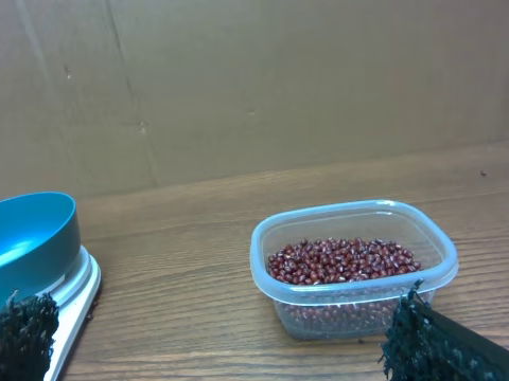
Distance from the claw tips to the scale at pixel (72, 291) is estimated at 309 mm.
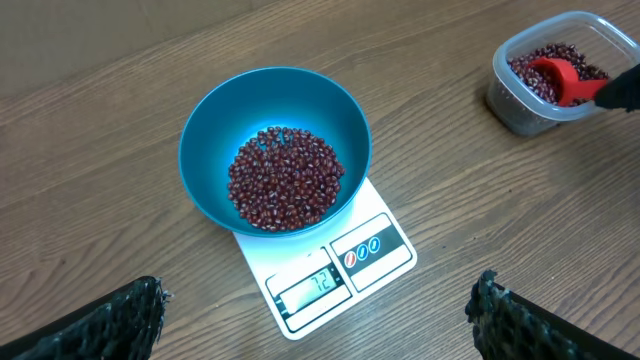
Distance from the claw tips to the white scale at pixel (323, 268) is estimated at 231 mm.
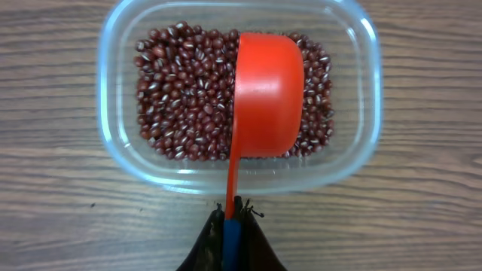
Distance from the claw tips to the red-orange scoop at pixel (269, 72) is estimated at 61 mm.
